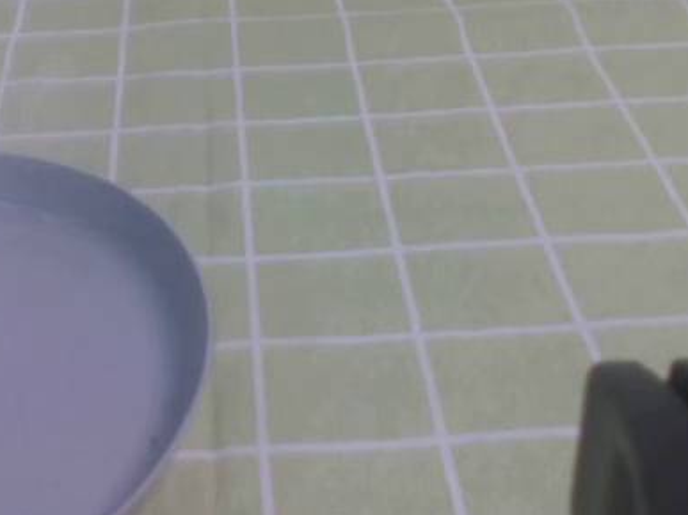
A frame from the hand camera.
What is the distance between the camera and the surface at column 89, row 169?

15.5 inches.

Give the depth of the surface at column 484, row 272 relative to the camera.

14.0 inches.

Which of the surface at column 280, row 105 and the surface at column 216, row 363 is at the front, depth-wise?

The surface at column 216, row 363.

